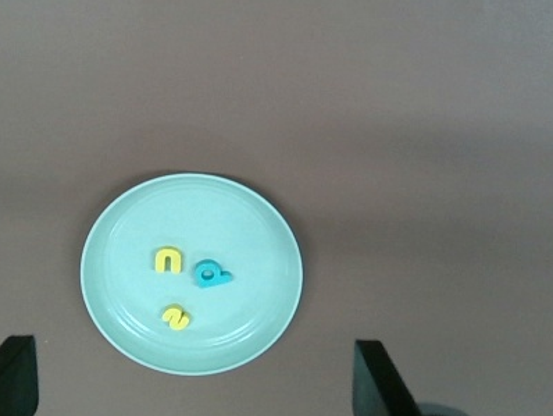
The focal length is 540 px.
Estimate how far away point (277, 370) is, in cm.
53.1
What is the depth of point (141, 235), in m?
0.490
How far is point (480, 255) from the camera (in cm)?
50.1
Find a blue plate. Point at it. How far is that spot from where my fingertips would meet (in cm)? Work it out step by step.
Where the fingertips would meet: at (200, 351), depth ≈ 16.4 cm
Blue plate: at (229, 299), depth ≈ 50.7 cm
Ahead = object depth - fingertip depth = 50.7 - 16.4 = 34.3 cm
Right of the fingertips ≈ 0.6 cm
Down from the fingertips ≈ 7.6 cm
Distance = √(ahead² + right² + down²) = √(34.3² + 0.6² + 7.6²) = 35.1 cm
